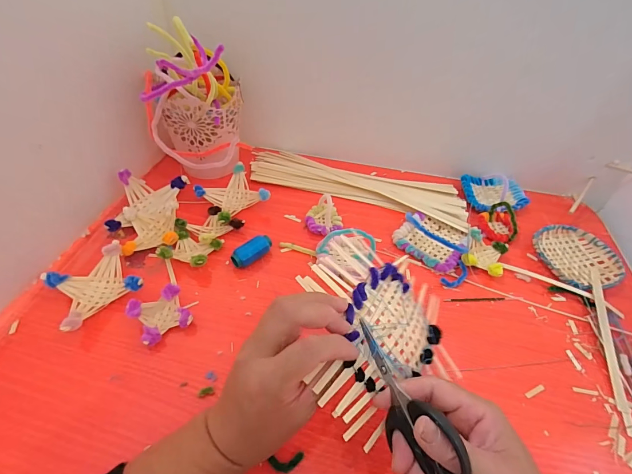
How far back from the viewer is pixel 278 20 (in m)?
0.609

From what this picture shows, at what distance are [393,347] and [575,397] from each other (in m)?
0.240

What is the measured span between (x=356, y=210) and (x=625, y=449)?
396mm

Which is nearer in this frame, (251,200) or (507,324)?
(507,324)

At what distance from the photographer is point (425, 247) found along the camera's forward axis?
0.477m

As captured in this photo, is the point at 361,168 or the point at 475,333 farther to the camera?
the point at 361,168

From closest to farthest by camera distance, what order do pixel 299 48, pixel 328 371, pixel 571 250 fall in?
pixel 328 371 → pixel 571 250 → pixel 299 48

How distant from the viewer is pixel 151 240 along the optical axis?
0.456m

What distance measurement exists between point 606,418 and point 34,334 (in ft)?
1.994

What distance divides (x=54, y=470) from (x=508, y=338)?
0.466 metres

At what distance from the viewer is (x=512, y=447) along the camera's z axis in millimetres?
216

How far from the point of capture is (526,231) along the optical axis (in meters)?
0.504

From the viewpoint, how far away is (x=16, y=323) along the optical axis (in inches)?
14.32

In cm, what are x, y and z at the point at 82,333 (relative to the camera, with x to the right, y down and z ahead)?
(-26.2, 10.8, 37.6)

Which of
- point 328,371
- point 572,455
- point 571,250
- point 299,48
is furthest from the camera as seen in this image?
point 299,48

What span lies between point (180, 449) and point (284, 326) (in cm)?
11.9

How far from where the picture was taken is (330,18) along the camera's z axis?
1.974 feet

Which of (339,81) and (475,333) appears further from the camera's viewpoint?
(339,81)

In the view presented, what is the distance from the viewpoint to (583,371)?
1.223 ft

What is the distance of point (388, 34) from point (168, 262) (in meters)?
0.525

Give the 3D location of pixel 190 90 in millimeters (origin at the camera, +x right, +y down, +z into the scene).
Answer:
(-171, -199, 457)

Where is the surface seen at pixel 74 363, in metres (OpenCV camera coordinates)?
(-0.247, 0.129, 0.342)

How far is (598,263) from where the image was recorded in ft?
1.557
